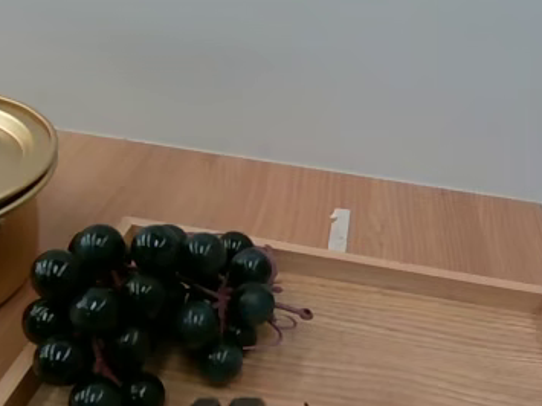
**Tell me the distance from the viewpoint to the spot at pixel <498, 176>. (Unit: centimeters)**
Roughly 46.8cm.

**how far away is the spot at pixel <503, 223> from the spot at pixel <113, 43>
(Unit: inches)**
Looks like 12.8in.

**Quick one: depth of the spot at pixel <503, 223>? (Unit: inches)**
That's 17.3in.

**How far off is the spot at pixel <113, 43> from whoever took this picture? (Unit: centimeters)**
Estimated at 47.1cm.

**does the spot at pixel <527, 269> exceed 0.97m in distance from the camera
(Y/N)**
N.

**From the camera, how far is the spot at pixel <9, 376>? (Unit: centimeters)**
Looks like 24.8cm.

